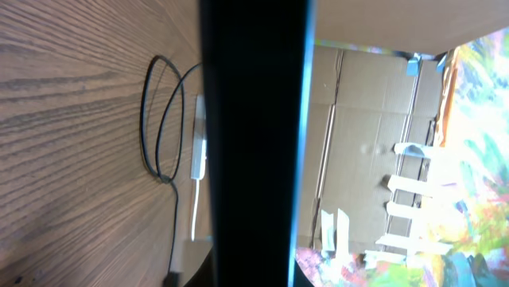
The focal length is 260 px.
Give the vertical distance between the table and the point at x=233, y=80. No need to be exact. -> Its height is 14 cm.
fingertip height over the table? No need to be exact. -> I'd estimate 15 cm.
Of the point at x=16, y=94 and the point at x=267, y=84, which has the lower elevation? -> It's the point at x=16, y=94.
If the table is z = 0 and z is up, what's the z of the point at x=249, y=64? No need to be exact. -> It's 14 cm up.
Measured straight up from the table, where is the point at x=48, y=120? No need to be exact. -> It's 0 cm up.
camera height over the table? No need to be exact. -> The camera is at 14 cm.
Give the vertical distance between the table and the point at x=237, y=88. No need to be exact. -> It's 14 cm up.
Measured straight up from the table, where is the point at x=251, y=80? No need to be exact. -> Its height is 14 cm.
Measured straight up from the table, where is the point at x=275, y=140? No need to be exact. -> Its height is 15 cm.
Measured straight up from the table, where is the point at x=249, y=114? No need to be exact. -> Its height is 14 cm.
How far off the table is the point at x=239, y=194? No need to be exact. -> It's 14 cm up.
